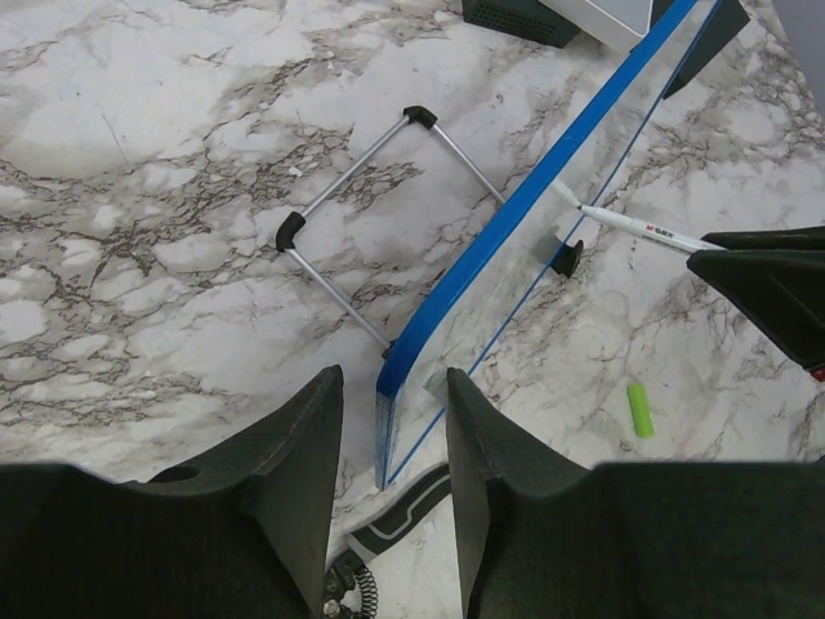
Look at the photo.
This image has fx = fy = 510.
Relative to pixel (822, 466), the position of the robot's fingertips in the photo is higher.
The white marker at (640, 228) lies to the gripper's right.
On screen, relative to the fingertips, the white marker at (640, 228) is higher.
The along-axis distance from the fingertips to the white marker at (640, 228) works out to 140 millimetres.
